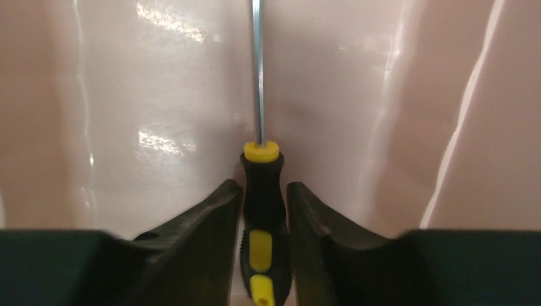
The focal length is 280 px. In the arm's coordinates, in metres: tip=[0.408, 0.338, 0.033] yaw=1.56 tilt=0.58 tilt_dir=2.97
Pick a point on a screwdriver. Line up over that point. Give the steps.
Screwdriver: at (261, 214)
Going straight down, the gripper lands at: (263, 185)
Offset right in the image ≈ -0.003 m
Offset up in the image ≈ -0.005 m
Image right, in the arm's axes = (cos(yaw), sin(yaw)) = (cos(1.56), sin(1.56)) = (0.011, 1.000)
Image up, in the arm's axes = (-sin(yaw), cos(yaw)) = (-1.000, 0.011)
Move = offset right × image right + offset up × image up = -0.003 × (0.011, 1.000) + (-0.005) × (-1.000, 0.011) = (0.005, -0.003) m
New position = tip + move = (0.408, 0.338) + (0.005, -0.003) = (0.413, 0.335) m
Length of the move = √(0.005² + (-0.003)²) = 0.006 m
Lined up before the move (within 0.02 m)? 0.006 < 0.02, so yes
